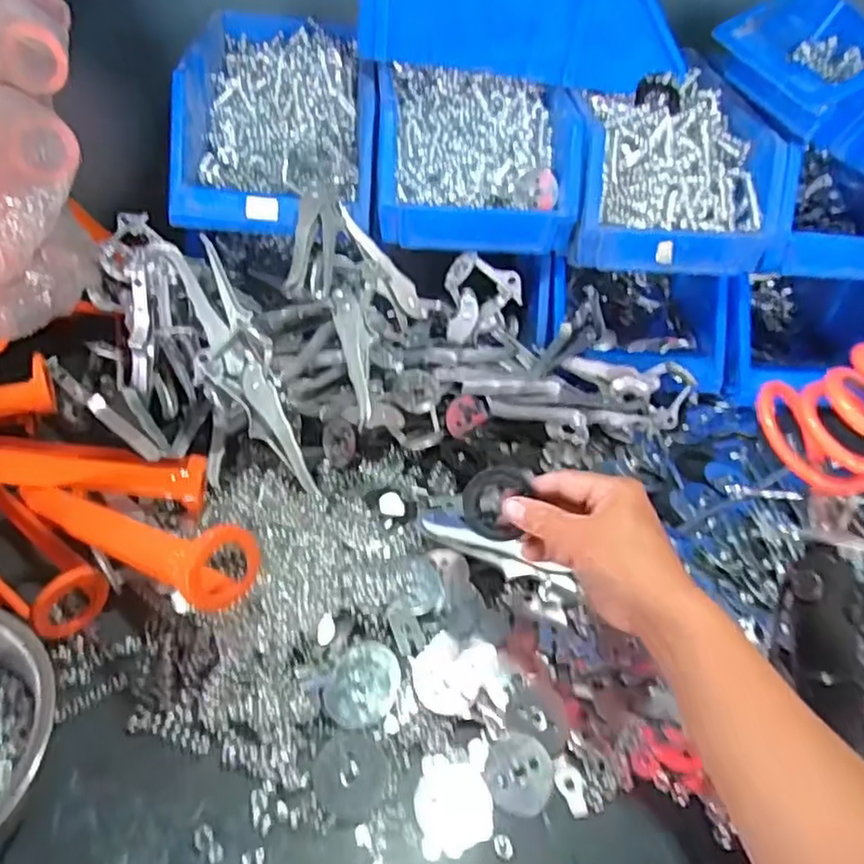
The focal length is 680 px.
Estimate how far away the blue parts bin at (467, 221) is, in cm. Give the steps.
Edges: (376, 159), (583, 159)
Actual size ~ 21.9 cm
Apparent size = 583 - 376 = 207 px
Distance from the camera = focal length * actual size / apparent size = 680 * 21.9 / 207 = 71.9 cm
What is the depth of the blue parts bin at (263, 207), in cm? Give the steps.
Edges: (267, 14), (267, 235)
Actual size ~ 25.0 cm
Apparent size = 235 - 14 = 221 px
Distance from the camera = focal length * actual size / apparent size = 680 * 25.0 / 221 = 76.9 cm
